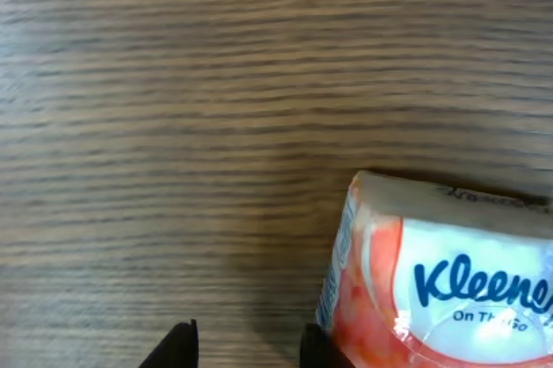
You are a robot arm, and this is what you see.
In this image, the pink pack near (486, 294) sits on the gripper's right.
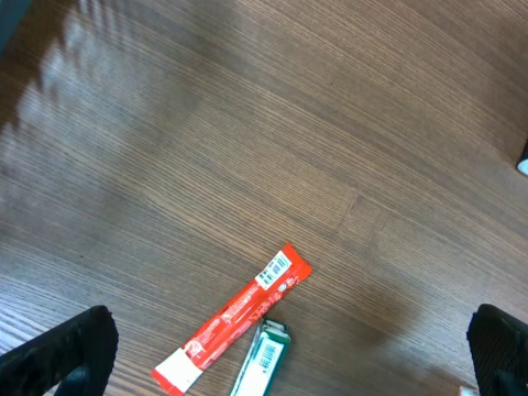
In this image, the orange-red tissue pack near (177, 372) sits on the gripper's left.
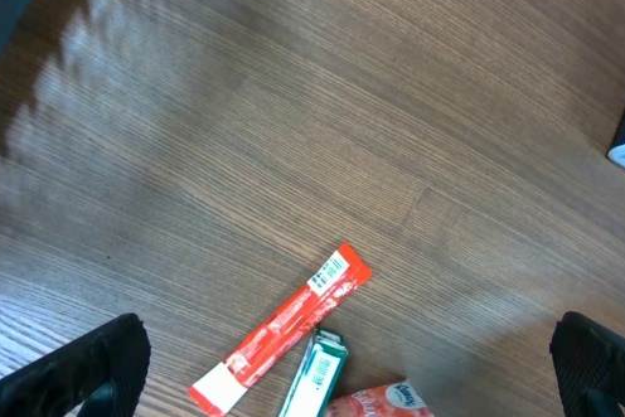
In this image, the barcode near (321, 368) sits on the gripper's left.
